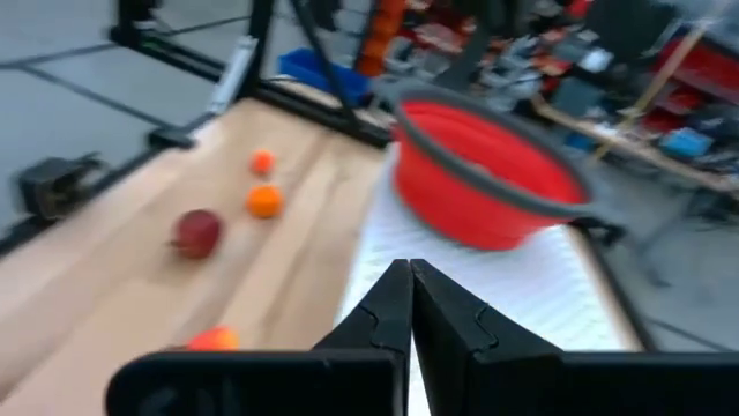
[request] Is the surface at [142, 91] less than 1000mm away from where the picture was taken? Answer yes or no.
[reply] No.
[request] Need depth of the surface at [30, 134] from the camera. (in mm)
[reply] Roughly 1578mm from the viewpoint.
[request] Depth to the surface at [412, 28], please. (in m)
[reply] That's 2.144m.
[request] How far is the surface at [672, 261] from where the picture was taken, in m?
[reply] Around 2.782m.
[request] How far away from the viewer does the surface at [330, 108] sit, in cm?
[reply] 75.0cm.
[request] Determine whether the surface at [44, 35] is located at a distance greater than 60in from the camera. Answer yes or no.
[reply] Yes.
